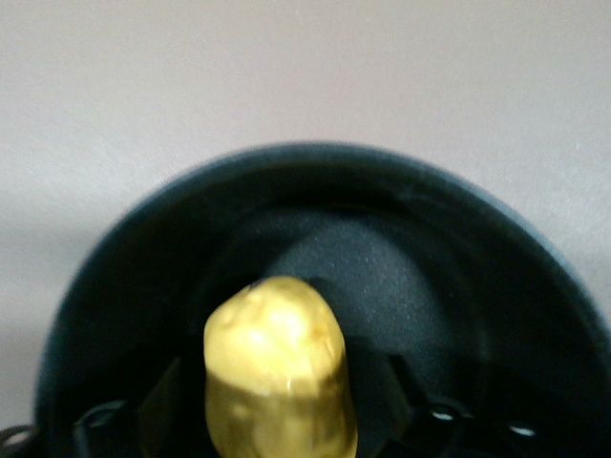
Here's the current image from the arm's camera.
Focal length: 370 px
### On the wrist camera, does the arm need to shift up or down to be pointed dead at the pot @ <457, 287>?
up

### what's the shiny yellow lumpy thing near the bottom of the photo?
it looks like a potato, possibly a toy one.

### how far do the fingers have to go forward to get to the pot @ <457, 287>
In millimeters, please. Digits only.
9

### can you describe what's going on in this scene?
a shiny yellow potato-like object is in view over a dark, round pot, with parts of the gripper showing along the bottom edge. the pot sits on a plain, light greyish surface. the picture is a bit blurry.

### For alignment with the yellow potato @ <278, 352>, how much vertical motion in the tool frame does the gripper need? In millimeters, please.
up 19

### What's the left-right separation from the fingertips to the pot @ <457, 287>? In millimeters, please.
right 80

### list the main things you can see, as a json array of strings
["yellow potato", "dark pot", "light grey surface", "gripper fingers"]

